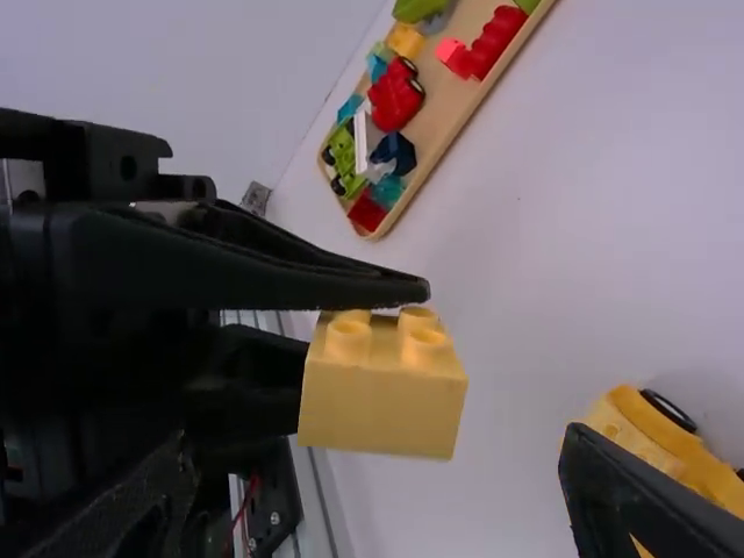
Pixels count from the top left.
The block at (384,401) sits 0.012 m from the gripper's fingertips.
